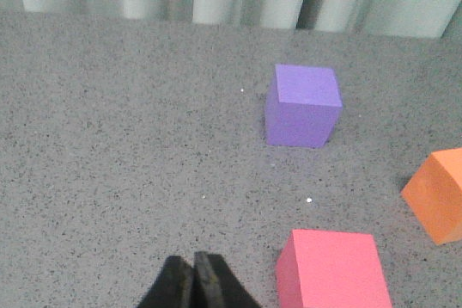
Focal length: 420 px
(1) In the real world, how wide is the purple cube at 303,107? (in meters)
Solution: Approximately 0.078 m.
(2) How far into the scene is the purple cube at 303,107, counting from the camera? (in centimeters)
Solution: Approximately 40.4 cm.
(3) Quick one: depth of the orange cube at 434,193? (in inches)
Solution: Approximately 14.8 in.
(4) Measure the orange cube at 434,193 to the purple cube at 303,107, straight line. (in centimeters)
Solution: Approximately 13.8 cm.
